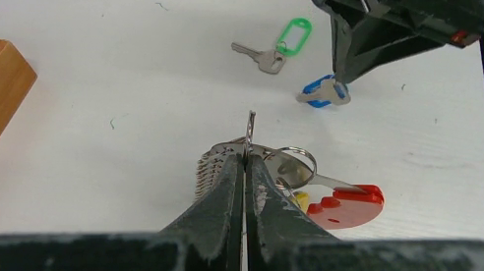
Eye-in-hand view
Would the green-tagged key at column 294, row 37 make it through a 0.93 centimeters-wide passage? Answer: No
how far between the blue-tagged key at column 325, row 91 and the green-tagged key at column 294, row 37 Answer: 7.8 centimeters
